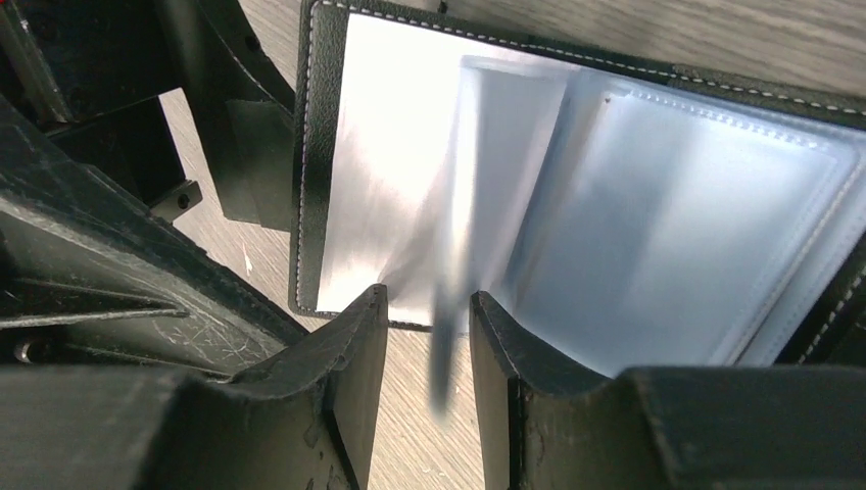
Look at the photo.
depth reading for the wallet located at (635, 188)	11.4 centimetres
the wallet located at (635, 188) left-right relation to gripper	right
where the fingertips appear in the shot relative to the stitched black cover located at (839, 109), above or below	below
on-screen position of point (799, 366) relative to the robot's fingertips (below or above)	below
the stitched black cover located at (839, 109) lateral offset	right 9.0 centimetres
